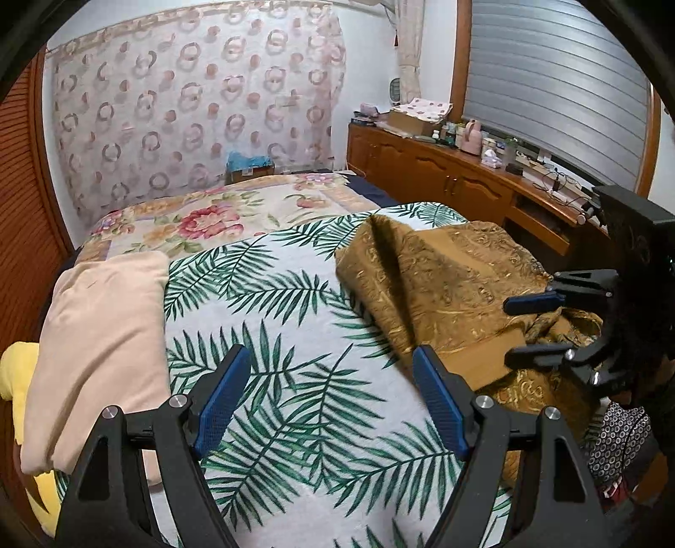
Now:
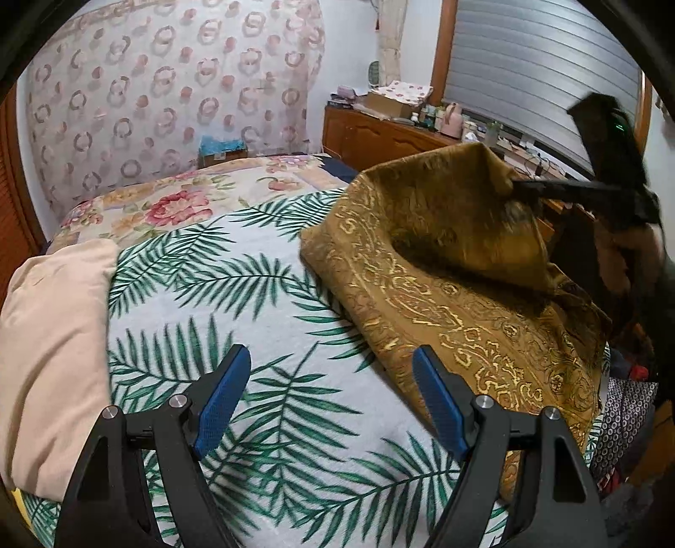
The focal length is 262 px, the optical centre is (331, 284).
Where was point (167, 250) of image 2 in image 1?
[216, 263]
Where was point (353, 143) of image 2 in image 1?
[376, 161]
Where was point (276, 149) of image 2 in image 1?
[302, 166]
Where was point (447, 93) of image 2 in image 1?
[467, 109]
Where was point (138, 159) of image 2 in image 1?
[166, 172]
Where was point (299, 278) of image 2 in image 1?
[335, 291]
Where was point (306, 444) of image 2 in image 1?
[342, 424]
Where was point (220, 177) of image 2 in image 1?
[249, 193]
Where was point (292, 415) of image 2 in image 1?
[331, 401]
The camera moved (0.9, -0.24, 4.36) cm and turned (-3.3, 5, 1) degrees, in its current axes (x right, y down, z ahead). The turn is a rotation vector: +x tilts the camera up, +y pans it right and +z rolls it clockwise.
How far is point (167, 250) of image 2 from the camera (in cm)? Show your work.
In image 1: (216, 263)
Lens distortion: too large to triangulate
Depth ≈ 23.8 cm
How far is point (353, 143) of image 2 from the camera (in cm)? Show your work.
In image 1: (376, 161)
Lens distortion: too large to triangulate
Depth ≈ 176.2 cm
